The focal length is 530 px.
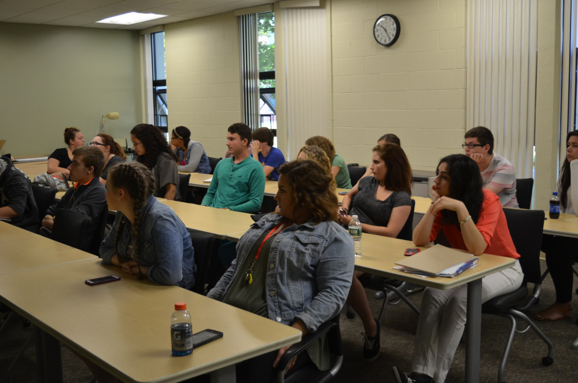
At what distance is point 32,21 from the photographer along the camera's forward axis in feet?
26.8

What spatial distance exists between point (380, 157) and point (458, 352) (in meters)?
1.24

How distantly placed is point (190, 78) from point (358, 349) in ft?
21.9

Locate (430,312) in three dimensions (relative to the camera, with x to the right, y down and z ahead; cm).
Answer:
(67, 57, 250)

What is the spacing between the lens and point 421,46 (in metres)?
5.90

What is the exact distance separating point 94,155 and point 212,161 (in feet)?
10.5

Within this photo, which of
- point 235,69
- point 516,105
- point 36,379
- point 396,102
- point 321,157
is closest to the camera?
point 36,379

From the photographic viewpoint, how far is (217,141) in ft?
28.1

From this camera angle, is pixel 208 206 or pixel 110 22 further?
pixel 110 22

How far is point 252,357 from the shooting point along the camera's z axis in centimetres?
160

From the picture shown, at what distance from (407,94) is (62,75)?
5.90 m

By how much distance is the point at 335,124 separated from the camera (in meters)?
6.87

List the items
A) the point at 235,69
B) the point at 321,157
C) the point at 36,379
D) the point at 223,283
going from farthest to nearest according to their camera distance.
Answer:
the point at 235,69 → the point at 321,157 → the point at 36,379 → the point at 223,283

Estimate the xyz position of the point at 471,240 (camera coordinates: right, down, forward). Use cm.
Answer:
(87, 24, 251)

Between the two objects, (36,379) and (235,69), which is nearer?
(36,379)

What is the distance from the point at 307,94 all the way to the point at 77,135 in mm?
2972

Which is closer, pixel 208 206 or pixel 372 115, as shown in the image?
pixel 208 206

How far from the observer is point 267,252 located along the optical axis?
210 centimetres

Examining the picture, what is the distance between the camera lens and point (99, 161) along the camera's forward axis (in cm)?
367

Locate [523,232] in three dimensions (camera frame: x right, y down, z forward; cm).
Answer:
(126, 22, 282)

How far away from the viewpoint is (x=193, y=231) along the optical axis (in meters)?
2.60

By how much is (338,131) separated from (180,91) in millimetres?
3470

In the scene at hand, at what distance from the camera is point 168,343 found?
5.32 ft
